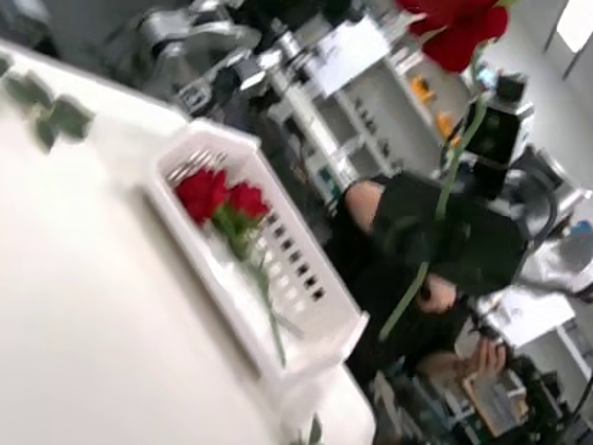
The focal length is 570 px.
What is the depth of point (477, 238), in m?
0.394
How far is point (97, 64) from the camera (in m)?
2.499
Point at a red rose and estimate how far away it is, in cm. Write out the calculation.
Position in the image: (203, 193)
Opposite edges: (193, 173), (216, 207)
Size in the image = sqrt((216 - 193)^2 + (207 - 173)^2) = 41 px
True size ≈ 5.8 cm
Distance from the camera = focal length * true size / size in the image = 570 * 5.8 / 41 = 80.6 cm
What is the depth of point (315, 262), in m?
0.952
